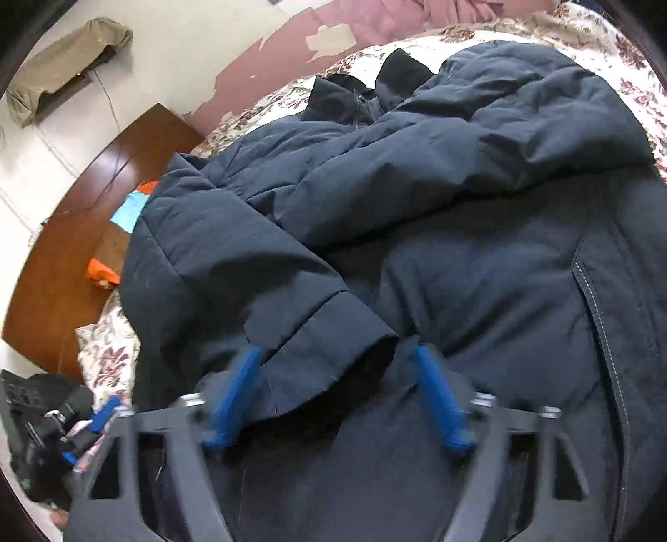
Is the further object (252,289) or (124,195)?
(124,195)

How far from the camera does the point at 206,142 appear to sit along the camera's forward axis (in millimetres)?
1095

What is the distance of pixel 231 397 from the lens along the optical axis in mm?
69

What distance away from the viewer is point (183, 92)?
1032 mm

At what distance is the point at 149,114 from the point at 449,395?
1721 millimetres

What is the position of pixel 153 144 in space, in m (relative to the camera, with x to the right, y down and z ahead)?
(-0.971, -0.730, 0.965)

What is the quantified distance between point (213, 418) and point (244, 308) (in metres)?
0.076

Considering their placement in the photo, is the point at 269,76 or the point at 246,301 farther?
the point at 269,76

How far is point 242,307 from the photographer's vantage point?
0.129m

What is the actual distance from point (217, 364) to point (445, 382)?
0.109 metres

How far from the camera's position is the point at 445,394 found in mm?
68

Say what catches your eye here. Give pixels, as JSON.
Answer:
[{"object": "dark jacket", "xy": [417, 200]}]

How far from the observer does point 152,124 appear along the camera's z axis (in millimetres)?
958

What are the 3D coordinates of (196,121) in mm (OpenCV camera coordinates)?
(-897, -1030, 1238)

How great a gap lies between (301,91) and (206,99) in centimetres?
91.0

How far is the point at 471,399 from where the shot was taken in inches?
2.45

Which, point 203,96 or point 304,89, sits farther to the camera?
point 203,96

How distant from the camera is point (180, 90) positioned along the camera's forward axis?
1013mm
